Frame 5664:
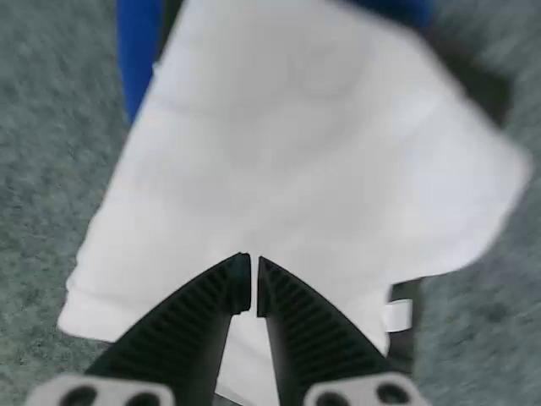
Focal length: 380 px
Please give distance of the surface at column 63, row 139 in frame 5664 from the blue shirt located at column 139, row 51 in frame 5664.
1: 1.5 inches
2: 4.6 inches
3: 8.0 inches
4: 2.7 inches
4

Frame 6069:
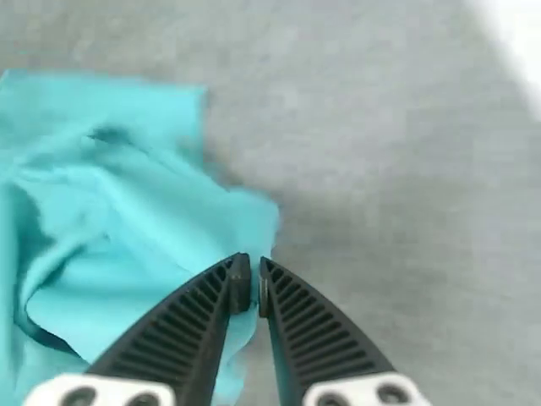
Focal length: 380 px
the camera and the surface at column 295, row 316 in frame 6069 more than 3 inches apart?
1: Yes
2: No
1

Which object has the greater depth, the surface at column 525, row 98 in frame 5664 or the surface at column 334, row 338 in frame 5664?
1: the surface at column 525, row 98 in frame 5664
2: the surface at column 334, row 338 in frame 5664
1

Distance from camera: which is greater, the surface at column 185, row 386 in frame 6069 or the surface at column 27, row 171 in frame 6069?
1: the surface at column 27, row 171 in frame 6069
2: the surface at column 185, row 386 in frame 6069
1

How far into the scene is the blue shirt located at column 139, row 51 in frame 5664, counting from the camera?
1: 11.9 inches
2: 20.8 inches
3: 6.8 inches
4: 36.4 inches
3

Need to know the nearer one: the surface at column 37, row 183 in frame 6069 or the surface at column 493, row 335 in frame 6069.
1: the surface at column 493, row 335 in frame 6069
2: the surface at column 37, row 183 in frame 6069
2

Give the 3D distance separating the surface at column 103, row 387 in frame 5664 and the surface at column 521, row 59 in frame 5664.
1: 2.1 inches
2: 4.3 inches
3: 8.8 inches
3

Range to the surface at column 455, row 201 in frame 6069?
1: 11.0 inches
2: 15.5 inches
1

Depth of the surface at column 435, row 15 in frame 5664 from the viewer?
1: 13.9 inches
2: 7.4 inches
2

